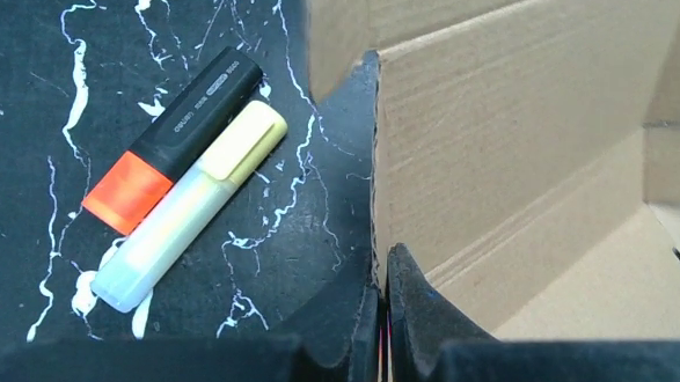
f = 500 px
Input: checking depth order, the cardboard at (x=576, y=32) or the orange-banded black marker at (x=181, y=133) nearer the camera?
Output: The closer one is the cardboard.
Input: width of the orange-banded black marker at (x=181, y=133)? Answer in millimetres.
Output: Looks like 27 millimetres.
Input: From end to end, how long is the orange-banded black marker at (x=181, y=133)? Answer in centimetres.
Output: 10.5 centimetres, roughly.
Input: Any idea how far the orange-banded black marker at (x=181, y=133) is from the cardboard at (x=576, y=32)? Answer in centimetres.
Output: 18.1 centimetres
